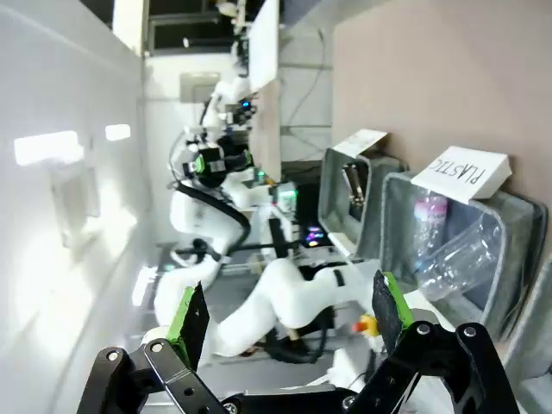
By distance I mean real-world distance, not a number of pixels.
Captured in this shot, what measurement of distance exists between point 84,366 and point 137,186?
314.4 cm

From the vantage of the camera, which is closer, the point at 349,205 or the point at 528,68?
the point at 528,68

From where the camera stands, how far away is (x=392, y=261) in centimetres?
59.3

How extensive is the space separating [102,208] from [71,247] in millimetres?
915

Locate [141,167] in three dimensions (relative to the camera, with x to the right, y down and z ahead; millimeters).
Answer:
(-2379, -803, 5178)

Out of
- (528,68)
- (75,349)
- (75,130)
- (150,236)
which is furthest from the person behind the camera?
(150,236)

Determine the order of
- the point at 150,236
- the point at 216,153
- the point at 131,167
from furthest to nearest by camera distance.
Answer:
the point at 150,236 > the point at 131,167 > the point at 216,153

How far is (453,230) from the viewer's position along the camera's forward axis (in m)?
0.48

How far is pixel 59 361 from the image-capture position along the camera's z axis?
178.4cm

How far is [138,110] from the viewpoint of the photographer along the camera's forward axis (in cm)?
497.6

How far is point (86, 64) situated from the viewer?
9.001 feet

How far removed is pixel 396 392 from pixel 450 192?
36.6cm

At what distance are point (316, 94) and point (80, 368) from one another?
10.866 ft

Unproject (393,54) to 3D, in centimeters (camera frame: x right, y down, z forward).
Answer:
(25.8, -34.8, 59.8)

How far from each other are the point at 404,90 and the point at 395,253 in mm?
339

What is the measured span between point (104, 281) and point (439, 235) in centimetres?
337.3

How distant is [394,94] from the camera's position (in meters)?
0.63

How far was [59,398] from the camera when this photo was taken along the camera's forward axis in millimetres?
1631

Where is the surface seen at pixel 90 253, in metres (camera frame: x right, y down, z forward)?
(-1.863, 0.401, 2.766)

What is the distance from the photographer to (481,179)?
0.34m

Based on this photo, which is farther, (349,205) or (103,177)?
(103,177)

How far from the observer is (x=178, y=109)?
539.8cm

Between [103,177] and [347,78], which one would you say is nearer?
[347,78]
